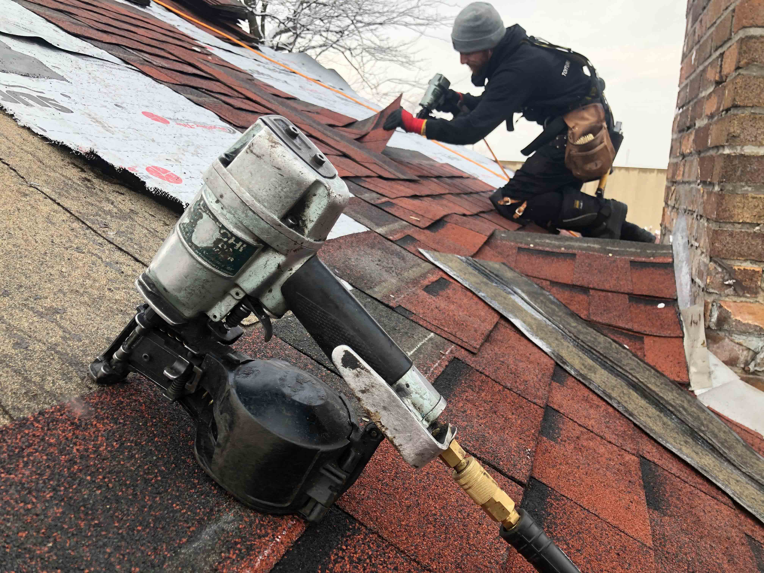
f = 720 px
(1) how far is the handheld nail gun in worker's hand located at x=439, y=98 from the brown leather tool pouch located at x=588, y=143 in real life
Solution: 2.0 ft
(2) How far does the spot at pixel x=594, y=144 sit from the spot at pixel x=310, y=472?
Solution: 5.8 ft
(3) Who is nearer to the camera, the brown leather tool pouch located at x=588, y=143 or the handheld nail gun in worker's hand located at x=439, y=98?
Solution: the brown leather tool pouch
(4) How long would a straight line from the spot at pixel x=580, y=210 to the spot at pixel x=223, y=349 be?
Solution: 5.5 ft
